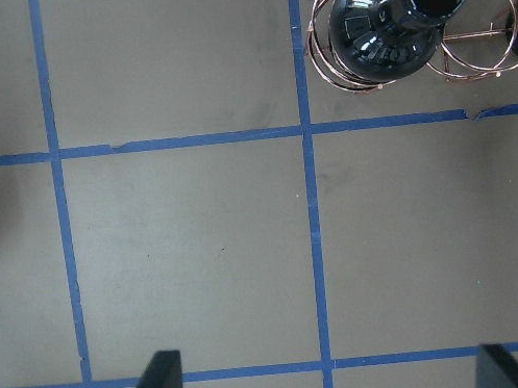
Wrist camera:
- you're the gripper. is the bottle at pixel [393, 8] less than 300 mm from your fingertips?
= yes
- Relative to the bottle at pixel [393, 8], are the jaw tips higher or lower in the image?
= lower
